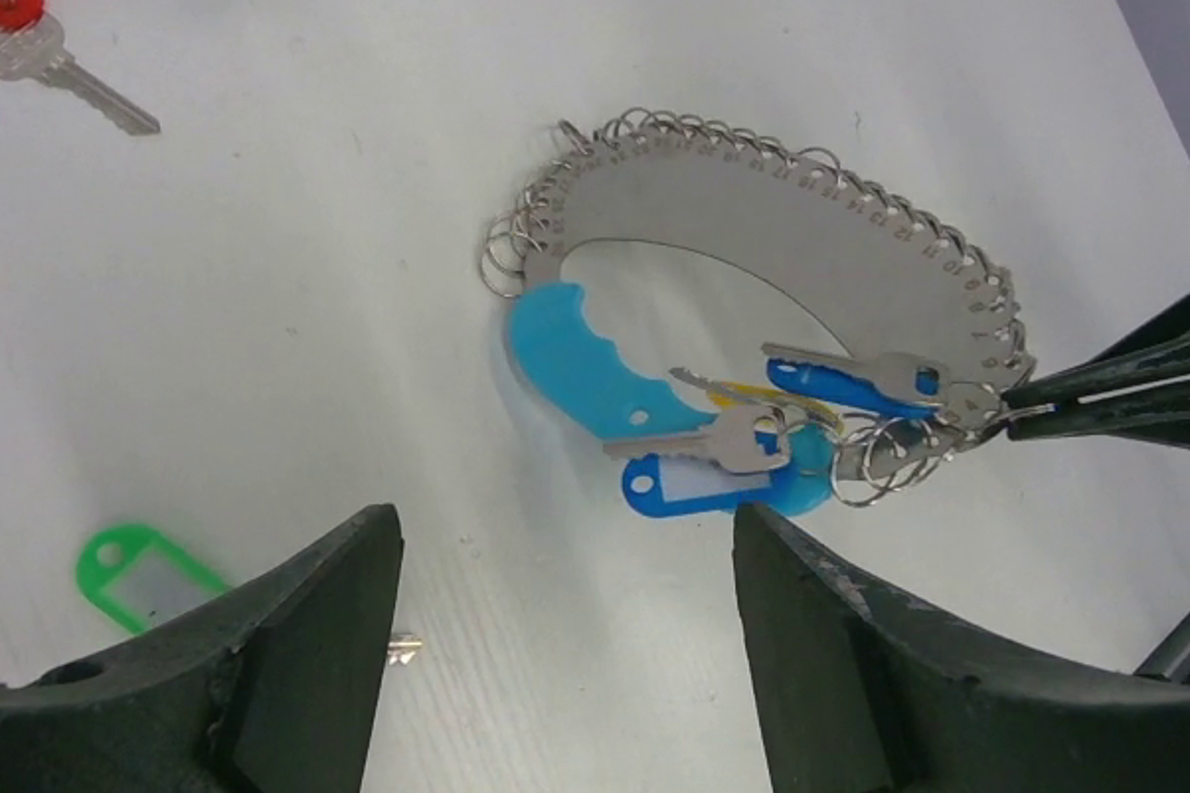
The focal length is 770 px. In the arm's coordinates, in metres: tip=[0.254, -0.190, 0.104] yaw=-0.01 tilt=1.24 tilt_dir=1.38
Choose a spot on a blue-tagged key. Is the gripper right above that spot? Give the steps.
Blue-tagged key: pixel (894, 382)
Where the gripper would land: (425, 573)
Offset right in the image ≈ 0.104 m
Offset up in the image ≈ 0.046 m
Image right, in the arm's axes = (cos(yaw), sin(yaw)) = (cos(-0.01), sin(-0.01)) = (1.000, -0.010)
Image up, in the arm's axes = (-sin(yaw), cos(yaw)) = (0.010, 1.000)
Move = offset right * image right + offset up * image up = 0.104 * (1.000, -0.010) + 0.046 * (0.010, 1.000) = (0.104, 0.045) m
New position = tip + move = (0.254, -0.190) + (0.104, 0.045) = (0.358, -0.145) m
Length of the move = sqrt(0.104^2 + 0.045^2) = 0.113 m
Lined up (within 0.02 m)? 0.113 >= 0.02, so no
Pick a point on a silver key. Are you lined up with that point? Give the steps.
Silver key: pixel (724, 441)
Where the gripper would land: (425, 573)
Offset right in the image ≈ 0.065 m
Offset up in the image ≈ 0.032 m
Image right, in the arm's axes = (cos(yaw), sin(yaw)) = (cos(-0.01), sin(-0.01)) = (1.000, -0.010)
Image up, in the arm's axes = (-sin(yaw), cos(yaw)) = (0.010, 1.000)
Move = offset right * image right + offset up * image up = 0.065 * (1.000, -0.010) + 0.032 * (0.010, 1.000) = (0.065, 0.031) m
New position = tip + move = (0.254, -0.190) + (0.065, 0.031) = (0.319, -0.159) m
Length of the move = sqrt(0.065^2 + 0.031^2) = 0.072 m
Lined up (within 0.02 m)? 0.072 >= 0.02, so no
